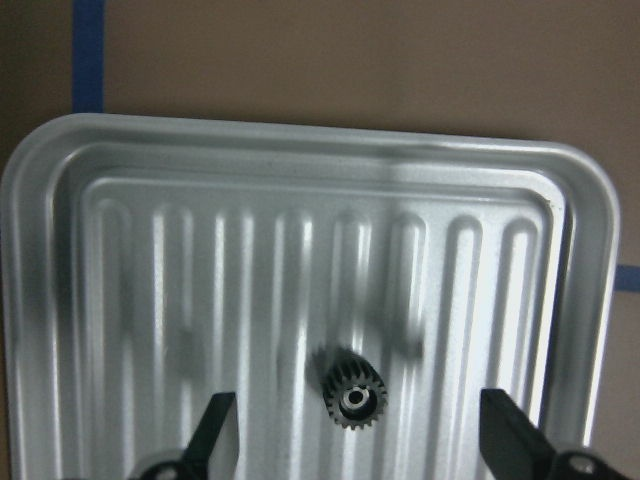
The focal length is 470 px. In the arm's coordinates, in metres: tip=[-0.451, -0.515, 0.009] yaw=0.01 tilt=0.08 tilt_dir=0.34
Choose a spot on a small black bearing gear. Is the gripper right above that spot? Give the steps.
Small black bearing gear: at (354, 392)
Going straight down, the gripper lands at: (356, 407)
Gap right in the picture ≈ -0.001 m
Gap up in the picture ≈ 0.005 m
Picture right, in the arm's axes = (cos(yaw), sin(yaw)) = (cos(0.01), sin(0.01)) = (1.000, 0.010)
Picture up, in the arm's axes = (-sin(yaw), cos(yaw)) = (-0.010, 1.000)
Move = gap right × picture right + gap up × picture up = -0.001 × (1.000, 0.010) + 0.005 × (-0.010, 1.000) = (-0.001, 0.005) m
Goal = tip + move = (-0.451, -0.515) + (-0.001, 0.005) = (-0.452, -0.510) m
Distance to move = √((-0.001)² + 0.005²) = 0.005 m
Lined up (within 0.02 m)? 0.005 < 0.02, so yes
